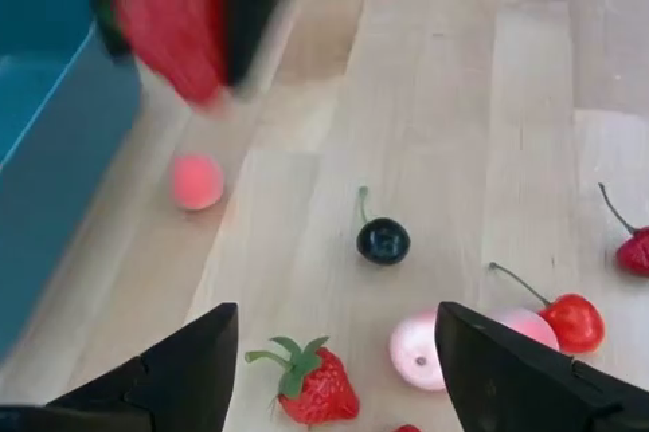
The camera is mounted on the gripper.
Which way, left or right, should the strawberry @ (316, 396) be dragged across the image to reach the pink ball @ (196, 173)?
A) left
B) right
A) left
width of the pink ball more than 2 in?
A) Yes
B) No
B) No
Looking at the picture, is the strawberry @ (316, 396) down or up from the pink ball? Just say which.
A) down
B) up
A) down
